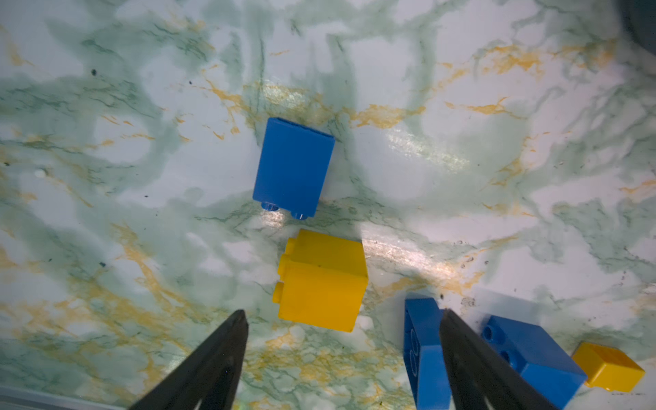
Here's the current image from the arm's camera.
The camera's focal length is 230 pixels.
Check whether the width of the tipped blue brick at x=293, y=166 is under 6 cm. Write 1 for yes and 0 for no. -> 1
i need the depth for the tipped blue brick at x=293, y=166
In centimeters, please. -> ~11.0 cm
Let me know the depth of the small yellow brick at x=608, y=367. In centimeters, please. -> ~15.2 cm
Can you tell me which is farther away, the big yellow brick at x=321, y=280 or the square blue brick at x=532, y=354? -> the square blue brick
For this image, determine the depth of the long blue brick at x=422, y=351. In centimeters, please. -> ~12.4 cm
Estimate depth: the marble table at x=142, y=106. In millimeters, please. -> ~117 mm
